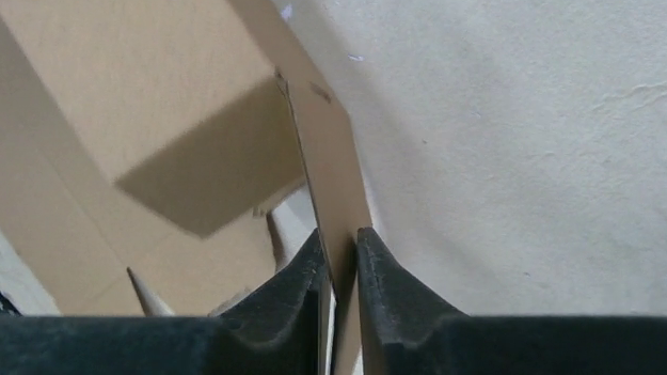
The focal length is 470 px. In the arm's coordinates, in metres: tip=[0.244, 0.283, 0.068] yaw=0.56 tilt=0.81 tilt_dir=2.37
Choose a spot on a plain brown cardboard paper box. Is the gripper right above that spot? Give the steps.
Plain brown cardboard paper box: at (80, 233)
Spot straight below the gripper: (376, 208)
Gap right in the picture ≈ -0.157 m
Gap up in the picture ≈ -0.019 m
Picture right, in the arm's axes = (cos(yaw), sin(yaw)) = (cos(0.56), sin(0.56)) = (0.847, 0.531)
Picture up, in the arm's axes = (-sin(yaw), cos(yaw)) = (-0.531, 0.847)
Move = gap right × picture right + gap up × picture up = -0.157 × (0.847, 0.531) + (-0.019) × (-0.531, 0.847) = (-0.123, -0.099) m
Target = tip + move = (0.244, 0.283) + (-0.123, -0.099) = (0.121, 0.184) m
Distance to move = √((-0.123)² + (-0.099)²) = 0.158 m
Lined up (within 0.02 m)? 0.158 ≥ 0.02, so no
